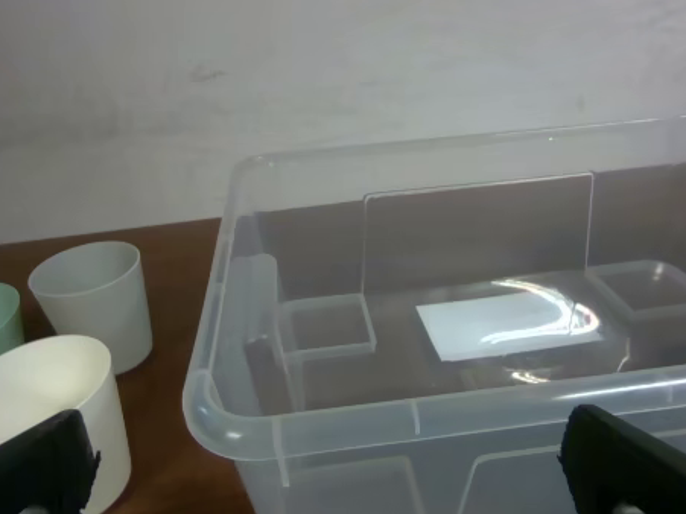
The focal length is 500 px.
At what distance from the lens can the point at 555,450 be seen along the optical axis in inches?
6.42

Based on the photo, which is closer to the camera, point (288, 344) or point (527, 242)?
point (288, 344)

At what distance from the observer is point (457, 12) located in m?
0.557

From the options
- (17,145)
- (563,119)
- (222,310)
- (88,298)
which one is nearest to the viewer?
(222,310)

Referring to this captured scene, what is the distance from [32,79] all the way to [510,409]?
0.597 m

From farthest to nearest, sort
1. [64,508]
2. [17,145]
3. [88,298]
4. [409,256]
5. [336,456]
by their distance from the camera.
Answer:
[17,145]
[409,256]
[88,298]
[336,456]
[64,508]

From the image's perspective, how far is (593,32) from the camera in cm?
58.7

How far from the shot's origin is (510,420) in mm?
146

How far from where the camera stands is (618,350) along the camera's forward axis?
0.355 meters

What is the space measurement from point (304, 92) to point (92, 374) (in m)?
0.405

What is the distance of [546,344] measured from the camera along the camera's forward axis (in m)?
0.362

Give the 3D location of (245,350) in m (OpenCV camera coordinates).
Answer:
(-0.048, 0.046, 0.240)

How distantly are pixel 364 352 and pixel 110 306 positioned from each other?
0.184 metres

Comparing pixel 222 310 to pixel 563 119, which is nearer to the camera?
pixel 222 310

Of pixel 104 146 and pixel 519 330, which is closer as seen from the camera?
pixel 519 330

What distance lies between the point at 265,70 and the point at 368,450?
49.8 cm

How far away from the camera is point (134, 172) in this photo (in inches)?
23.28

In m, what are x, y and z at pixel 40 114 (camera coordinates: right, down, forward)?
(-0.342, -0.161, 0.548)

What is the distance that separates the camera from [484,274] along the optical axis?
0.433m

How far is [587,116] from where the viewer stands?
63.5 centimetres

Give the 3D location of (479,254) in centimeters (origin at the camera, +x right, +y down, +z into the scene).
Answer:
(11.6, -0.2, 42.2)

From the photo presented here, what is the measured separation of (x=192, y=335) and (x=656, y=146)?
411 millimetres

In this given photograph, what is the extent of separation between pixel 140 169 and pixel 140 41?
14.4cm
